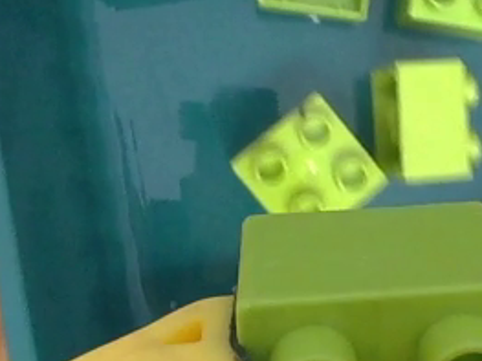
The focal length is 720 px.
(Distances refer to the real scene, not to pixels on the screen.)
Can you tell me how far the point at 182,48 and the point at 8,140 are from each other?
0.071m

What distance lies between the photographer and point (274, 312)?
0.078 metres

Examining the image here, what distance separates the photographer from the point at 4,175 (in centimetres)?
15.8

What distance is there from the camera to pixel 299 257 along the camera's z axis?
0.085 metres

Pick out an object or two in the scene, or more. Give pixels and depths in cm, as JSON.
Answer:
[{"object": "held green brick", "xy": [380, 330], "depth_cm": 7.7}]

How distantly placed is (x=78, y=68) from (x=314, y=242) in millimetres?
142

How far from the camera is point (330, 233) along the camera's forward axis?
9.0 cm

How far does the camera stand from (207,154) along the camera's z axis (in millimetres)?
221

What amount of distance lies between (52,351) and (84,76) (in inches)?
3.20

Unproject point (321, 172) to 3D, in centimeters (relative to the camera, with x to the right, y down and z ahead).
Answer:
(2.3, -0.2, 20.2)

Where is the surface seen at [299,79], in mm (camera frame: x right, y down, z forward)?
(18, -31, 219)

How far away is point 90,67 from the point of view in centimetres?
21.6

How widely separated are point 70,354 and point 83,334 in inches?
0.40

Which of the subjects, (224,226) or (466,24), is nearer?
(466,24)

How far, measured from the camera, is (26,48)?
181 millimetres

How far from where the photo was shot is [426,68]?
18.8 cm

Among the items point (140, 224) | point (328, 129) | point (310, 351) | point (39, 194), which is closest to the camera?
point (310, 351)

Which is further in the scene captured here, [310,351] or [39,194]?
[39,194]
